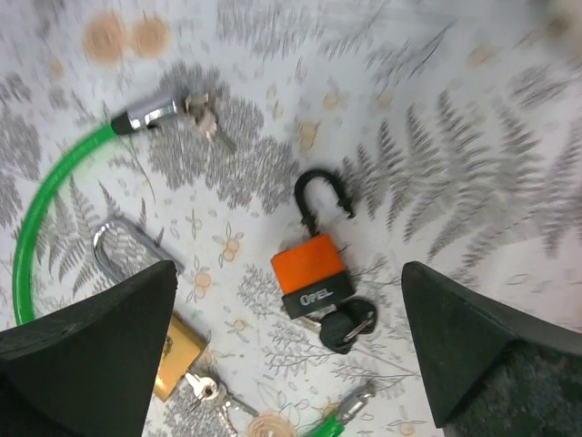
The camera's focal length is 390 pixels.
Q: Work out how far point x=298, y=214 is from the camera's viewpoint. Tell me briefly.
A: 10.5 inches from the camera.
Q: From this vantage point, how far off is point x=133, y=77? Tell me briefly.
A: 11.6 inches, roughly.
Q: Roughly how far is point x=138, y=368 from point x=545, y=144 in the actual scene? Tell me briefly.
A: Just about 9.1 inches.
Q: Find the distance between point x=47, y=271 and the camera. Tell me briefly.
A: That's 13.2 inches.
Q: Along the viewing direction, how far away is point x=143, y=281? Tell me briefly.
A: The depth is 4.7 inches.
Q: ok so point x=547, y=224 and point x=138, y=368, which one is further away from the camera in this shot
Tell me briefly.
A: Farther: point x=547, y=224
